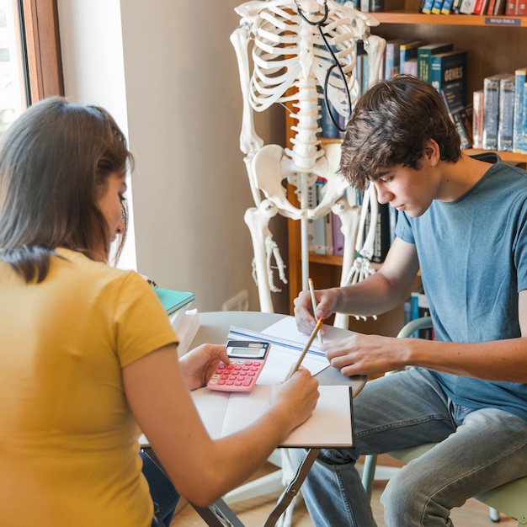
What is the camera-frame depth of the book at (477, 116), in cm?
227.3
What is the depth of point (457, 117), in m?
2.320
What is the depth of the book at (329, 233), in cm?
259.2
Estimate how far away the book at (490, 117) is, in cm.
224.0
